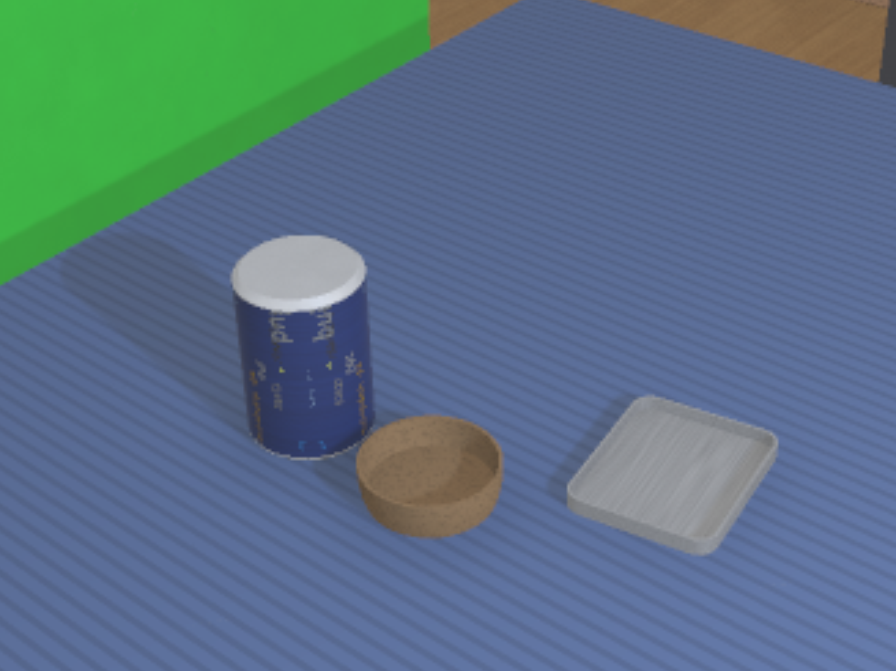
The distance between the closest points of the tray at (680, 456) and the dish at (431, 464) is 3.5 centimetres.
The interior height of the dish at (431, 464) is 1.9 centimetres.
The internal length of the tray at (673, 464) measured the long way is 10.0 centimetres.
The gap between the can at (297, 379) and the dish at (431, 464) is 1.7 centimetres.
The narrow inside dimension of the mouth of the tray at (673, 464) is 8.1 centimetres.
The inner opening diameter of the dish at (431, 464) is 7.5 centimetres.
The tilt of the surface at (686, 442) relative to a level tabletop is 0°.
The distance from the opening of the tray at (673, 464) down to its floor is 0.8 centimetres.
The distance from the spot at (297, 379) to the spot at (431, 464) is 9.1 centimetres.
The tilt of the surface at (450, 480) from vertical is 90°.
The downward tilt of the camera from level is 35°.
